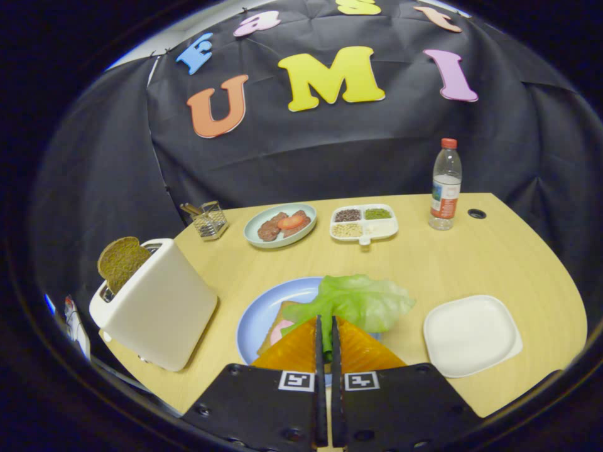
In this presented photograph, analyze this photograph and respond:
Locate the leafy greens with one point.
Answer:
(360, 302)

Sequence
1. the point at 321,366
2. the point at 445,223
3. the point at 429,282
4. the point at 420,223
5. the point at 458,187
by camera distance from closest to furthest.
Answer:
the point at 321,366
the point at 429,282
the point at 458,187
the point at 445,223
the point at 420,223

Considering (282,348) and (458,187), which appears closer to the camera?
(282,348)

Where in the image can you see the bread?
(282,322)

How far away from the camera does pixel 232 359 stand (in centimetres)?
22.1

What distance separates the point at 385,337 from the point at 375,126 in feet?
2.282

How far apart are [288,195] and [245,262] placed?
432 mm

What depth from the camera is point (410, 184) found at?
657 millimetres

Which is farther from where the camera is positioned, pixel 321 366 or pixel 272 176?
pixel 272 176

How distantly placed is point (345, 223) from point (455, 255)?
260 millimetres

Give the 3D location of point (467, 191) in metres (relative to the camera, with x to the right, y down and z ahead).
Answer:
(0.648, -0.166, 0.594)

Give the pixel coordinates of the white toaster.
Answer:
[156, 307]

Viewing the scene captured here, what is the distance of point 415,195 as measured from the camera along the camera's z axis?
55.1 cm

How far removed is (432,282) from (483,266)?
11.8cm

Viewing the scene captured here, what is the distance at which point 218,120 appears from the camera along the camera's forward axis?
696mm

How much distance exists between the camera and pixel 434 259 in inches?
12.05

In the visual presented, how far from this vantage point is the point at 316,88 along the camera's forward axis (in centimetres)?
56.2

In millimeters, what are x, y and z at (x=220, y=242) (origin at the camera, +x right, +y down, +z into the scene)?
(-246, 53, 575)

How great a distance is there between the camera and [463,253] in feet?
0.955

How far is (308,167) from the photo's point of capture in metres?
0.726
